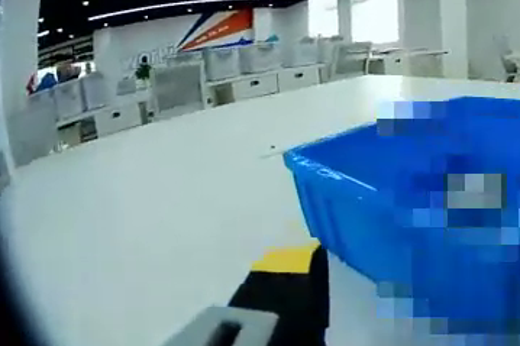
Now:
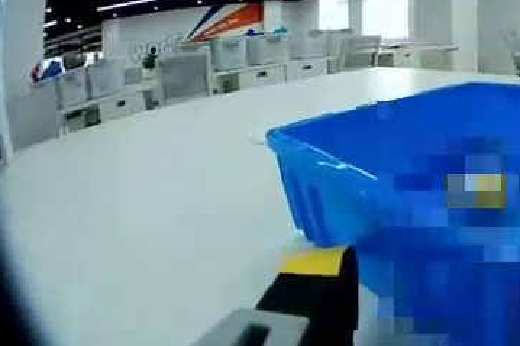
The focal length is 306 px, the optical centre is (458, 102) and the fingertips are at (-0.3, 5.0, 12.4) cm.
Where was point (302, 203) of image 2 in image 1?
[317, 214]
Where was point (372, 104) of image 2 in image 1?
[373, 123]
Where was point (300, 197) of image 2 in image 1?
[315, 209]
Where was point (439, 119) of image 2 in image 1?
[435, 136]
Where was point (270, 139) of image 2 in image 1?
[286, 159]
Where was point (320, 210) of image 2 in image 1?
[335, 219]
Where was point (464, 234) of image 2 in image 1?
[457, 233]
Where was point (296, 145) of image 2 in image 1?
[310, 165]
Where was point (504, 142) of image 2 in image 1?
[493, 155]
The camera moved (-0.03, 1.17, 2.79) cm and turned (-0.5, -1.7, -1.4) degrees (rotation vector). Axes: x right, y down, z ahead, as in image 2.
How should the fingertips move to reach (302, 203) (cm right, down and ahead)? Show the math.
Same point in image 1: (317, 214)
Lens distortion: large, but it mostly cancels out here
Without the rotation = (317, 214) rotated by (0.5, 1.7, 1.4) degrees = (326, 206)
Disparity in x = 326 - 302 = 24 px
Pixels from centre = 326 - 458 = -132 px
Depth = (focal length * move right - pixels from centre * move ahead) / disparity = (306 * (-0.03) - (-132) * 2.79) / 24 = (-9.18 - (-368.28)) / 24 = 359.1 / 24 = 15.0 cm
Right of the camera ~ -8.9 cm
Down from the camera ~ 5.7 cm
From the fingertips = (right, down, depth) - fingertips = (-8.9, 5.7, 15.0) - (-0.3, 5.0, 12.4) = (-8.6, 0.7, 2.6) cm
Would closing now pinch that exact spot? no
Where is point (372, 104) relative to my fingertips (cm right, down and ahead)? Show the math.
Same point in image 1: (373, 123)
Lens distortion: small
Without the rotation = (373, 123) rotated by (0.5, 1.7, 1.4) degrees = (382, 118)
Disparity in y = 118 - 104 = 14 px
Pixels from centre = 118 - 102 = 16 px
Depth = (focal length * move down - pixels from centre * move ahead) / disparity = (306 * 1.17 - 16 * 2.79) / 14 = (358.02 - 44.64) / 14 = 313.38 / 14 = 22.4 cm
Right of the camera ~ -6.5 cm
Down from the camera ~ 0.2 cm
From the fingertips = (right, down, depth) - fingertips = (-6.5, 0.2, 22.4) - (-0.3, 5.0, 12.4) = (-6.2, -4.8, 10.0) cm
Would closing now pinch that exact spot? no
